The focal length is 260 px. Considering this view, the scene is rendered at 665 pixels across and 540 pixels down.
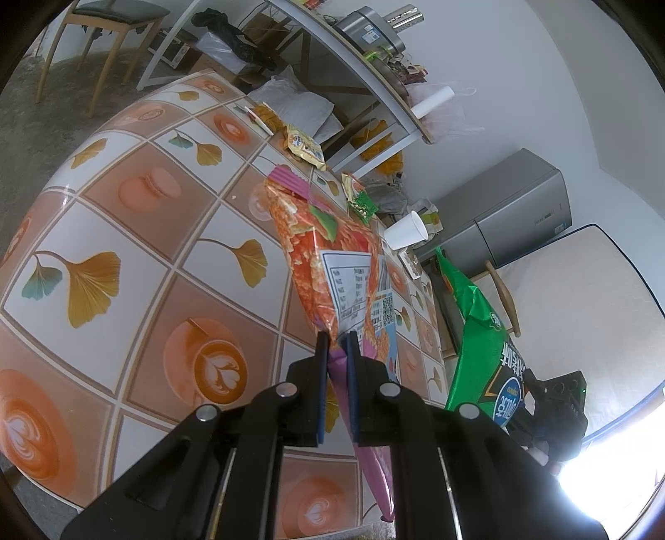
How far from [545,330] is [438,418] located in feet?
5.520

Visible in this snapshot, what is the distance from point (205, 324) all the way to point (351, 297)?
0.098 m

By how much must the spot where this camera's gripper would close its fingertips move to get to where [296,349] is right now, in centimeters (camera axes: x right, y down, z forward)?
(-2.9, 2.5, 7.7)

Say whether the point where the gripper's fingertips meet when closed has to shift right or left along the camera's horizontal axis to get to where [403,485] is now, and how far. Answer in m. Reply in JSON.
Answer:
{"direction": "right", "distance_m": 0.017}

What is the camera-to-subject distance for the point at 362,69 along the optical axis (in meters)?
0.629

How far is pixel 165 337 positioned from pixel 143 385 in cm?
3.3

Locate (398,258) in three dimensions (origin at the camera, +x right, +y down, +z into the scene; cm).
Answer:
(14.8, -4.5, 56.4)

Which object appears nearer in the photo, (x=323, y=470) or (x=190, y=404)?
(x=190, y=404)

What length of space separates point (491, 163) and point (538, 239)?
784 mm

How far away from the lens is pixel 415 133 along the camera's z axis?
2.519 feet

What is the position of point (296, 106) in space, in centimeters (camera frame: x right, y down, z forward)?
(-19.1, -90.3, 111.4)

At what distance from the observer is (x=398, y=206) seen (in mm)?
1466

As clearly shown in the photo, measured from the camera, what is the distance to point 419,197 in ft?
7.020

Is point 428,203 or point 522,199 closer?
point 522,199

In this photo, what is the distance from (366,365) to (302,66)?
6.204ft

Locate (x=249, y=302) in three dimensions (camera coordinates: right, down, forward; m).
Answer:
(-0.065, 0.018, 0.192)

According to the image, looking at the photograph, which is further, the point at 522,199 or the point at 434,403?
the point at 522,199

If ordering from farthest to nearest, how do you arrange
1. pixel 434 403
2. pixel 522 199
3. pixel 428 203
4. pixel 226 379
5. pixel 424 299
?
pixel 428 203, pixel 522 199, pixel 424 299, pixel 434 403, pixel 226 379

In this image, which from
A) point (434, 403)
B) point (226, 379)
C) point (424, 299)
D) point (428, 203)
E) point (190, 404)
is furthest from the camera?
point (428, 203)

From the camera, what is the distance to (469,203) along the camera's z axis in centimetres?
178.1

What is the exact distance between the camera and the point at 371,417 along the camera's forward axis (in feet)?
0.239

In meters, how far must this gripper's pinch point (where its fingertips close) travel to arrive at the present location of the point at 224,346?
0.077

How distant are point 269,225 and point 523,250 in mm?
2148

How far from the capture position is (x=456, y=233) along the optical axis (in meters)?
1.711

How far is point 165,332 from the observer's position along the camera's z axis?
12.6 centimetres

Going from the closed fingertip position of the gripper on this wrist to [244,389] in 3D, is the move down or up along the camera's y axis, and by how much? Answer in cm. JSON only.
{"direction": "down", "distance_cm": 3.8}

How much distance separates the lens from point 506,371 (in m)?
0.184
